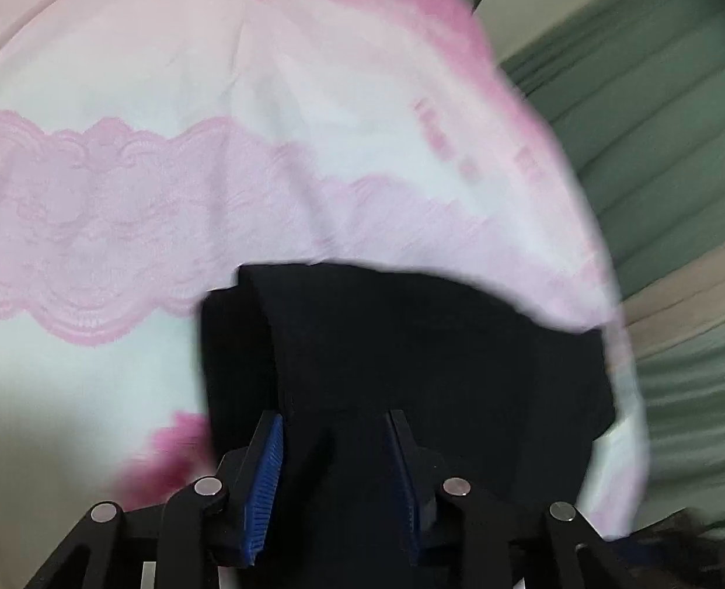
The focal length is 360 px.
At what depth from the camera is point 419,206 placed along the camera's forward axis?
0.29 metres

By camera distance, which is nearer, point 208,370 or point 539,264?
point 208,370

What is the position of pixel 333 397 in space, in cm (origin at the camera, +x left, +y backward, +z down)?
(1.4, -17.1, 5.1)

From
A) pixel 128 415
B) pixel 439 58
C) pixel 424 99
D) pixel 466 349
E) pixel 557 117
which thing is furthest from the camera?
pixel 557 117

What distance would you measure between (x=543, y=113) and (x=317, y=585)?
2.10 meters

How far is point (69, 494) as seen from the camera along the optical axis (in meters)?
0.09

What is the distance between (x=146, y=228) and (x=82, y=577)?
6.08 inches

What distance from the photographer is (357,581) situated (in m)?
0.14

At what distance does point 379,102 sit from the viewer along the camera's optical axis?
0.31 metres

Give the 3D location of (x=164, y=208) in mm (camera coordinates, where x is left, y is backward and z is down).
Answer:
(100, -161, -47)

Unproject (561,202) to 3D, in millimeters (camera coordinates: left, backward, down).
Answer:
(-448, -700, -213)

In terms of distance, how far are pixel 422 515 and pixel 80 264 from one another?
16.7cm

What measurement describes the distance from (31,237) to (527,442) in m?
0.39

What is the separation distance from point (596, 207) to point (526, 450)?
5.438 feet

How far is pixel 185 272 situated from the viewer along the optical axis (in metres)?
0.16

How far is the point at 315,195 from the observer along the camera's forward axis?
224 millimetres

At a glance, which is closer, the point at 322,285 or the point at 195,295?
the point at 195,295

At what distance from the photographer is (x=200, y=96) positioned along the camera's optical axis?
0.618 feet

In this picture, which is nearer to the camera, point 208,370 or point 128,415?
point 128,415

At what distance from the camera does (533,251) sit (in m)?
0.46

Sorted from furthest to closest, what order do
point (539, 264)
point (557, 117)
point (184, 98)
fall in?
1. point (557, 117)
2. point (539, 264)
3. point (184, 98)

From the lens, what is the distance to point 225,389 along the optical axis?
14.7cm

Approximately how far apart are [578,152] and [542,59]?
641mm
